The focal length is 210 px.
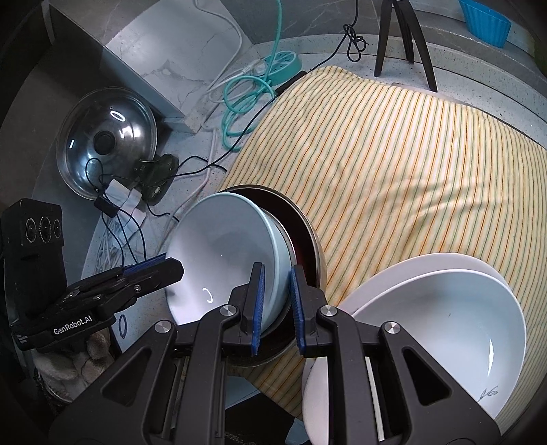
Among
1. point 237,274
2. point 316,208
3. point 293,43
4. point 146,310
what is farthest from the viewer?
point 293,43

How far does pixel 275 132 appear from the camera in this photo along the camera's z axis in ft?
0.909

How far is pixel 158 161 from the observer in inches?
18.04

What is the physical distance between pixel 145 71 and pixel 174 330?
1.557 ft

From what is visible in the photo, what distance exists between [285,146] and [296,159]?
0.099 ft

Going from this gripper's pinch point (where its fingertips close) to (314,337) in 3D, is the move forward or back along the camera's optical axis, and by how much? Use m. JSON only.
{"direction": "back", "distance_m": 0.063}

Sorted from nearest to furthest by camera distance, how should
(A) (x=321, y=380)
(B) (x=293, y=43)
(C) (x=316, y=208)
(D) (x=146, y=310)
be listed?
(A) (x=321, y=380)
(C) (x=316, y=208)
(D) (x=146, y=310)
(B) (x=293, y=43)

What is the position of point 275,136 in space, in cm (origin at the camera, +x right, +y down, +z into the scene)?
(0.0, -11.0, 27.6)

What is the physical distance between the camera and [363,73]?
0.296 metres

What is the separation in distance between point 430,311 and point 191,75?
0.569 meters

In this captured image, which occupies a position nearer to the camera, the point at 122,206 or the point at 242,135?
the point at 242,135

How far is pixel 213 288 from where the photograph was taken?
0.165 m

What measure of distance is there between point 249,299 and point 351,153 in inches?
7.68

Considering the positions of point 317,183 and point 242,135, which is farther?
point 242,135

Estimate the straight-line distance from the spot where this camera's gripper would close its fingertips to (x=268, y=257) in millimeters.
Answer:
18

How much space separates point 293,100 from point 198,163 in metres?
0.224

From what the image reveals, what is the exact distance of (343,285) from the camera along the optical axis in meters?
0.176

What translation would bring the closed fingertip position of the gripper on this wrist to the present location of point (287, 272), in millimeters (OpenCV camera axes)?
(6, -5, -12)

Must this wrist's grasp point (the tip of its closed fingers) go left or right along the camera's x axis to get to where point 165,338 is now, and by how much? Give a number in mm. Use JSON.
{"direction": "left", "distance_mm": 38}

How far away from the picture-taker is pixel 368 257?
0.574 ft

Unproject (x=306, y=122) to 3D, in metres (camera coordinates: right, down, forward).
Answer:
(0.043, -0.128, 0.262)

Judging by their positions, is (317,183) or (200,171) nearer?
(317,183)

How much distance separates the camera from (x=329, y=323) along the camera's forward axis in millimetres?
70

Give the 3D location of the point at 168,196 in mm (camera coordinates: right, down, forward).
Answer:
(-224, -43, 405)

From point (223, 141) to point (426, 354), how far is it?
0.397 m

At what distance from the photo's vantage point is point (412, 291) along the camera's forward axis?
11.1 centimetres

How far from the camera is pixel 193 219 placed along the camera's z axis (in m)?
0.166
